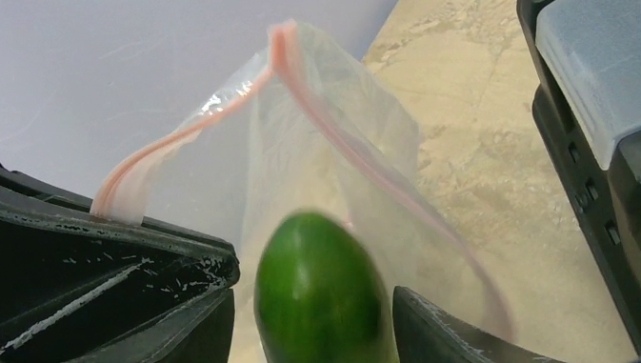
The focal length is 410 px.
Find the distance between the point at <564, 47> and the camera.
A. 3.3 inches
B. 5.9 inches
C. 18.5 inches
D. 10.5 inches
B.
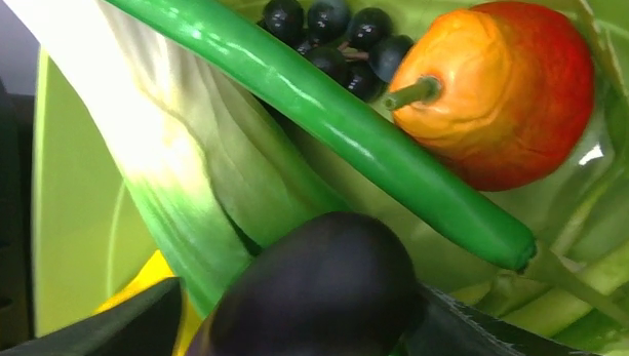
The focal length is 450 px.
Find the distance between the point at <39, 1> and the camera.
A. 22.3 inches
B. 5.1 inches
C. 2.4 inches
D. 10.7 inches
B.
